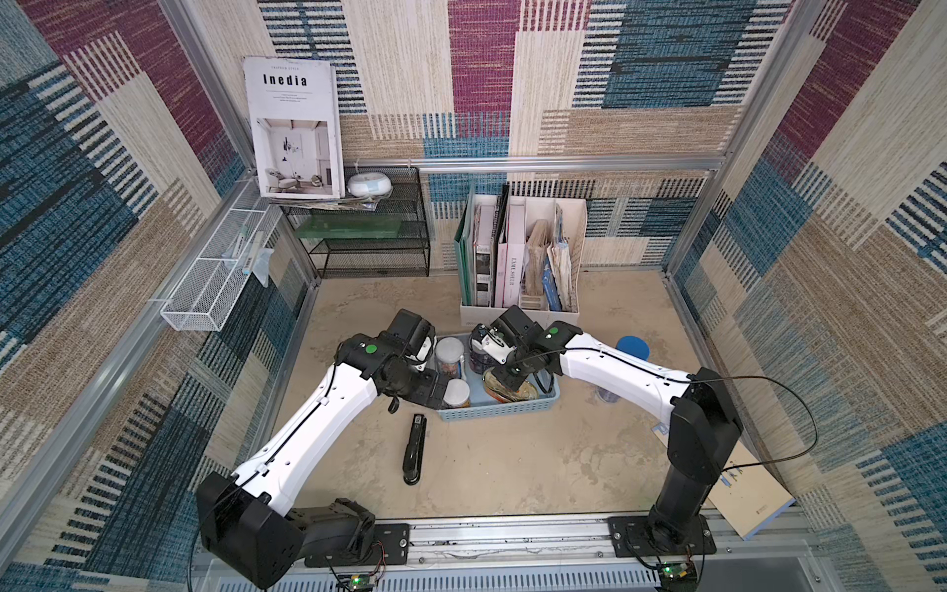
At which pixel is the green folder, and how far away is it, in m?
(464, 240), 0.866 m
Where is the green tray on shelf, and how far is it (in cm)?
(365, 226), 104.1 cm
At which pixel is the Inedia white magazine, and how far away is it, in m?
(294, 103), 0.774 m
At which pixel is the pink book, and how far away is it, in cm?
(510, 293), 105.4 cm
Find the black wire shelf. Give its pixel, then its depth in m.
(378, 226), 1.048 m
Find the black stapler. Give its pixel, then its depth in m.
(413, 459), 0.819 m
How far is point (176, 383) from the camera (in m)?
0.708
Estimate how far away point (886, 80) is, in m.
0.598
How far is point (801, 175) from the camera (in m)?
0.759
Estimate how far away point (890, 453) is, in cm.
60.9
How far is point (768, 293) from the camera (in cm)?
85.6
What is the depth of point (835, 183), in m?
0.686
